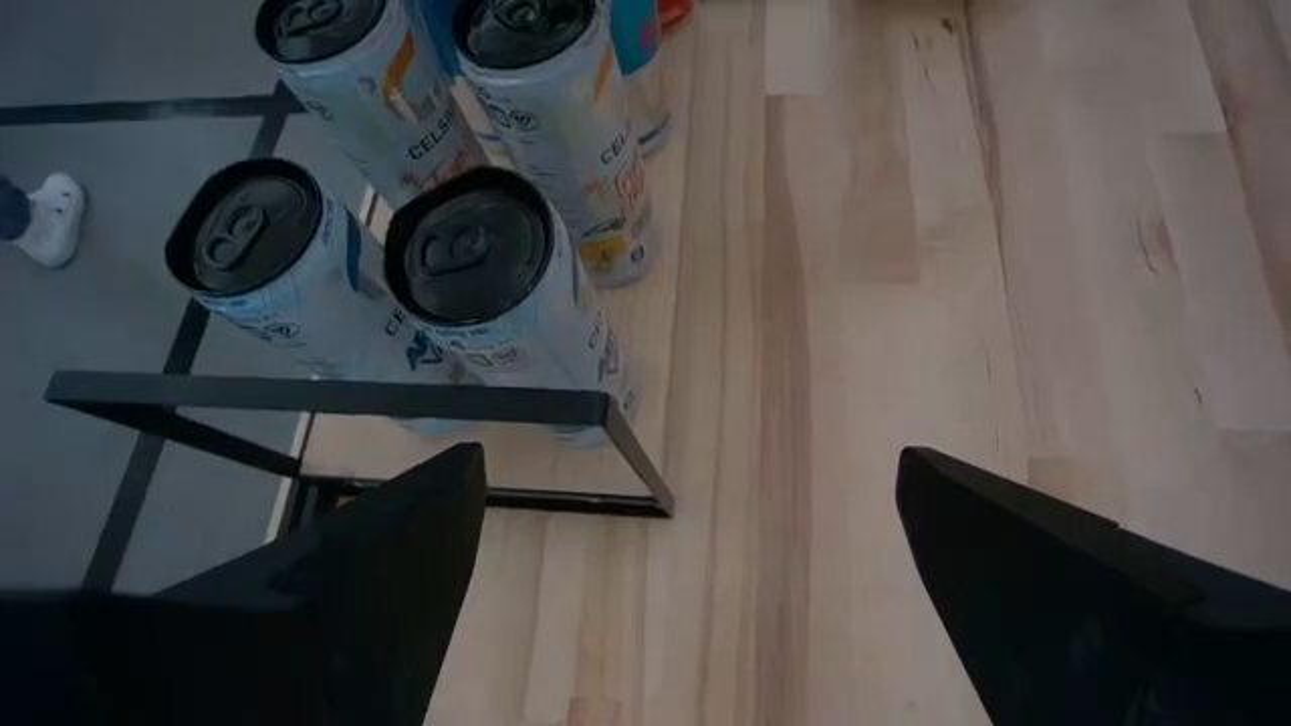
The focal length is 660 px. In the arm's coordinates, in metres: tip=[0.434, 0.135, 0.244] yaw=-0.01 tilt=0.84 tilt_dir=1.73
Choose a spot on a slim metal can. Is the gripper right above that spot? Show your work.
Slim metal can: pixel (271, 253)
Spot straight below the gripper: (764, 631)
Error right in the image ≈ -0.140 m
Error up in the image ≈ 0.095 m
Image right, in the arm's axes = (cos(yaw), sin(yaw)) = (cos(-0.01), sin(-0.01)) = (1.000, -0.010)
Image up, in the arm's axes = (-sin(yaw), cos(yaw)) = (0.010, 1.000)
Move = error right × image right + error up × image up = -0.140 × (1.000, -0.010) + 0.095 × (0.010, 1.000) = (-0.139, 0.096) m
Goal = tip + move = (0.434, 0.135) + (-0.139, 0.096) = (0.295, 0.231) m
Length of the move = √((-0.139)² + 0.096²) = 0.169 m
Lined up (within 0.02 m)? 0.169 ≥ 0.02, so no
